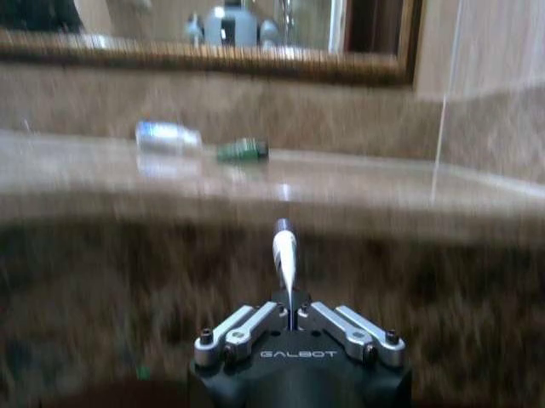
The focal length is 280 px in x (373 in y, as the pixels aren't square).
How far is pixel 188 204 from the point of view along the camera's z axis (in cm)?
28.2

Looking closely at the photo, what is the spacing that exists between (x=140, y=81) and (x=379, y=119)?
54.4 cm

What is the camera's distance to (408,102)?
0.61m

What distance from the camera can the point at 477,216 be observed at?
281 mm

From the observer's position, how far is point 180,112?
63.2 cm

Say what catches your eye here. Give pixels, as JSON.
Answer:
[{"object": "small green packet", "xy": [243, 150]}, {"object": "small white tube", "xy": [285, 253]}, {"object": "white-and-blue tube", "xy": [168, 134]}]

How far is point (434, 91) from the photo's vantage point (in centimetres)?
60.3

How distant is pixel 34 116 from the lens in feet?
2.10

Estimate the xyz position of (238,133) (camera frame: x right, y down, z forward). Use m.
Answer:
(-0.083, -0.131, 0.634)

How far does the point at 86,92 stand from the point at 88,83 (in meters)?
0.01

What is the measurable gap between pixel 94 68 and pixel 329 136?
0.55 metres

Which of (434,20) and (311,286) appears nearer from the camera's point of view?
(311,286)

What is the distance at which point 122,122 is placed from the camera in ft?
2.10

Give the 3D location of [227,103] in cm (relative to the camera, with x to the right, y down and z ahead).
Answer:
(-10.7, -18.0, 62.4)

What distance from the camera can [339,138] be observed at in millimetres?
626

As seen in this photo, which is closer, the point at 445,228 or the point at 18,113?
the point at 445,228

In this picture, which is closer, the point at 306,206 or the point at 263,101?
the point at 306,206

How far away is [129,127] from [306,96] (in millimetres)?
415
